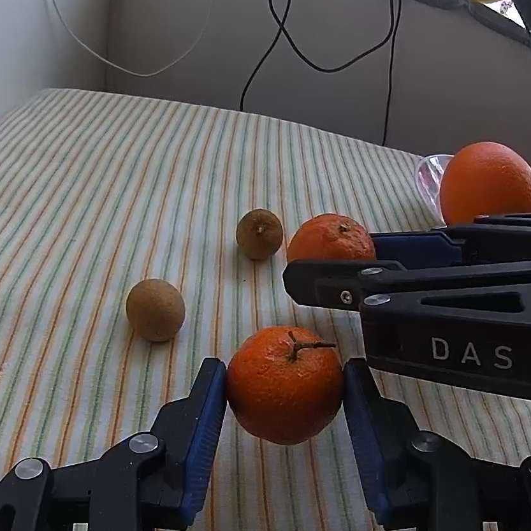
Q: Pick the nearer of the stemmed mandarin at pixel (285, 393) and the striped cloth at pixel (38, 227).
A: stemmed mandarin
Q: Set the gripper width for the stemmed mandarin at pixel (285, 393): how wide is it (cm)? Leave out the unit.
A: 3.3
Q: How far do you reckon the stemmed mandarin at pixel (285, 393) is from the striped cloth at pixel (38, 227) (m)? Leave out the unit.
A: 0.169
